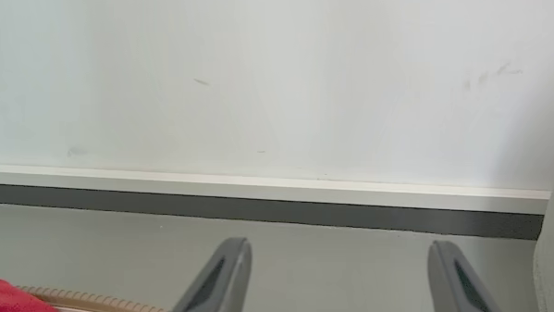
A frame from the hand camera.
Depth estimate for the dark baseboard @ [170, 201], please. Round it.
25 inches
Which sits further from the lens, the point at [13, 98] or the point at [382, 68]?
the point at [13, 98]
What depth does the camera see the point at [347, 168] at? Round it.
20 inches
Which is farther out, the point at [35, 232] or the point at [377, 243]?
the point at [35, 232]
What is the depth value of the point at [519, 251]? Round it.
19 inches
Any idea how far the dark baseboard @ [170, 201] is from the point at [289, 147]? Round it.
8 inches
How far from the camera would you say the point at [289, 147] is? Round it.
21 inches
